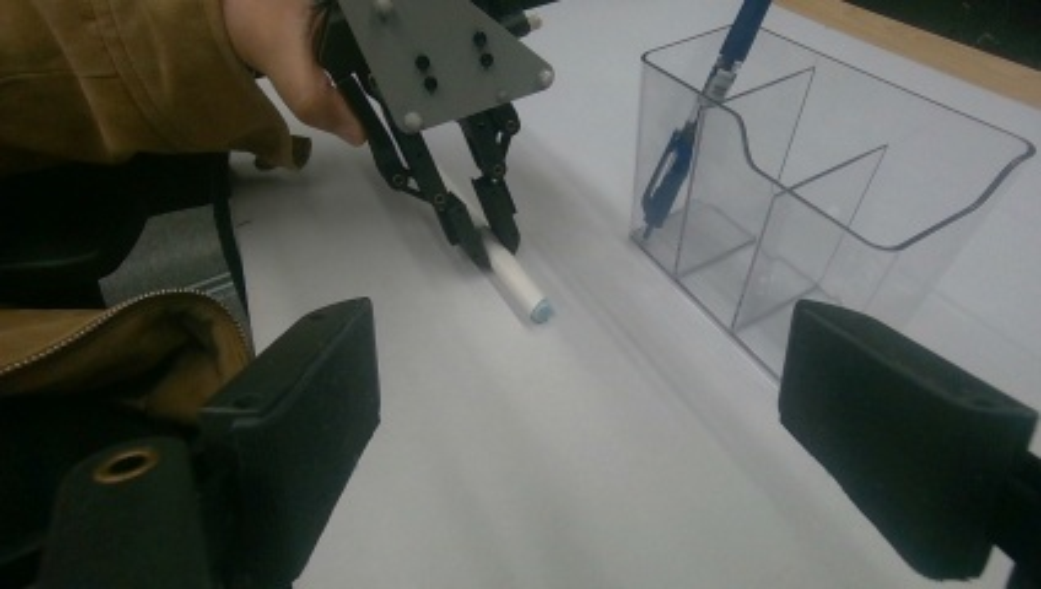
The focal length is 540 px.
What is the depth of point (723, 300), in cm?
24.2
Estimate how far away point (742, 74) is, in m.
0.245
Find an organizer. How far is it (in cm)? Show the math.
Position in the image: (843, 185)
Edge pixels: (738, 340), (854, 66)
Size in pixels = √((854 − 738)² + (340 − 66)²) = 298 px
True size ≈ 11.9 cm
Depth = focal length × true size ÷ size in pixels = 540 × 11.9 ÷ 298 = 21.6 cm
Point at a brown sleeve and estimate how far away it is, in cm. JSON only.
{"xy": [128, 82], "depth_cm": 25.5}
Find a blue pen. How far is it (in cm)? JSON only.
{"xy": [671, 175], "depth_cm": 23.7}
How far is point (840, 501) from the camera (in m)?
0.194
